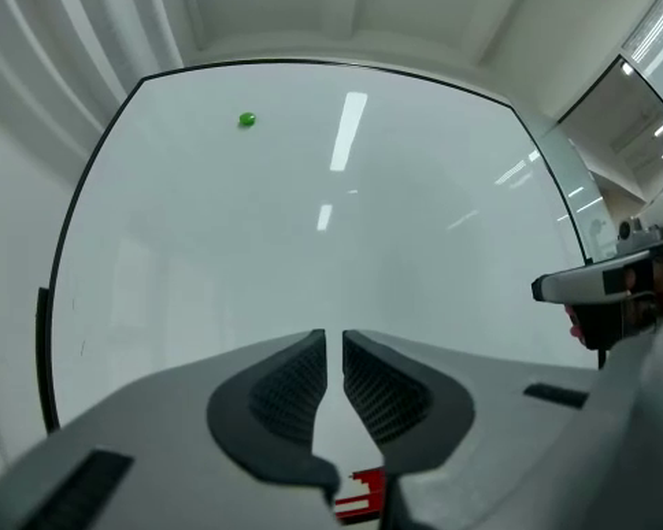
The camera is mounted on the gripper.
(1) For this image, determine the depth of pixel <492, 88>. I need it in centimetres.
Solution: Around 132.3 cm.
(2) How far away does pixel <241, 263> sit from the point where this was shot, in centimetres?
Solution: The depth is 26.0 cm.
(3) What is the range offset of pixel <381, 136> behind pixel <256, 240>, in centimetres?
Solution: Looks like 6.6 cm.
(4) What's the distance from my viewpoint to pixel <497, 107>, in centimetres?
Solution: Roughly 44.5 cm.
